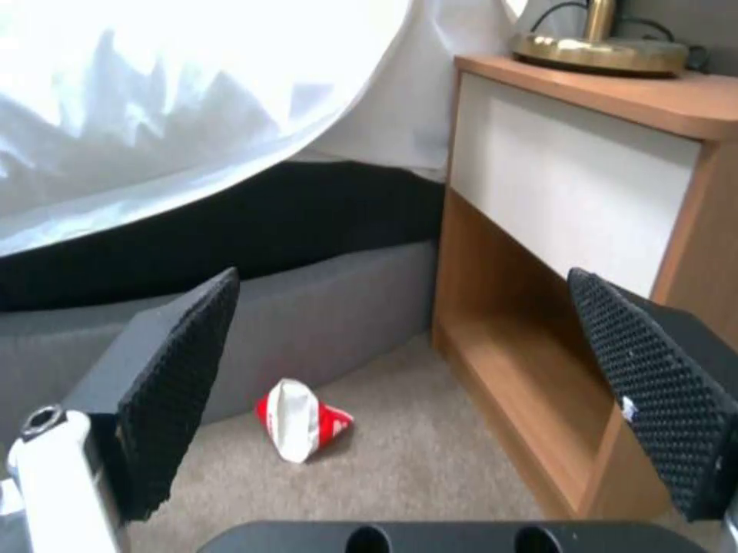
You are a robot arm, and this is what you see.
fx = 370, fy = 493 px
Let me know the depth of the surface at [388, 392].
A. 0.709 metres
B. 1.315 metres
A
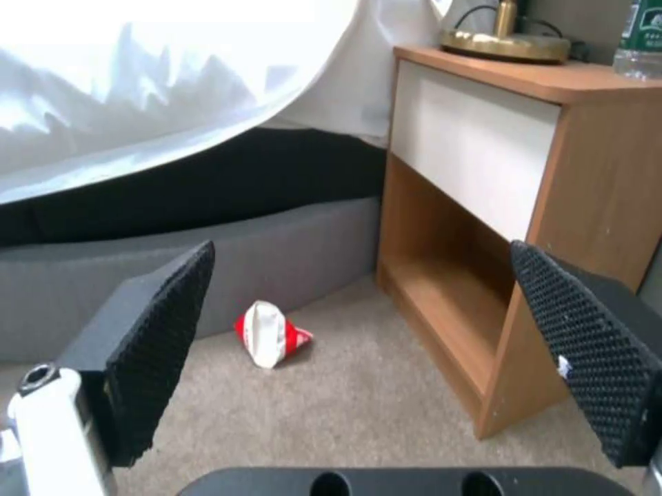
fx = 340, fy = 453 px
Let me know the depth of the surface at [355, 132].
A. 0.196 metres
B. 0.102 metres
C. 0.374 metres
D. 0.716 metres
D
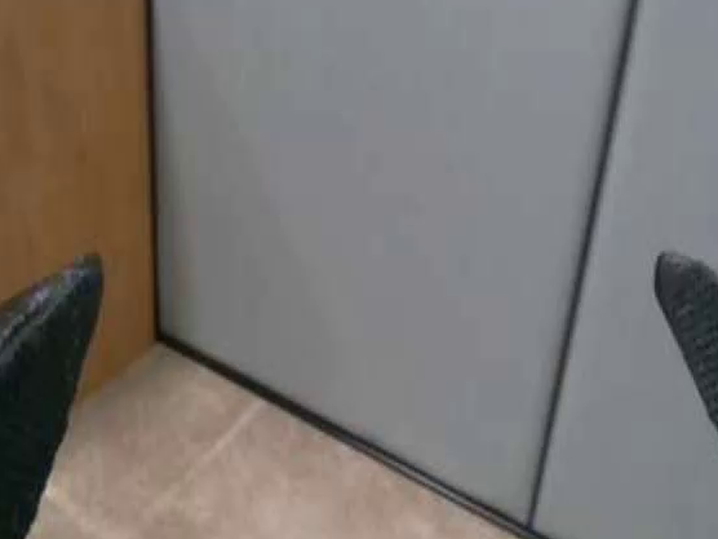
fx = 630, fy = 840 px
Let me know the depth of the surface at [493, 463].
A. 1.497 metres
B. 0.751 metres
B
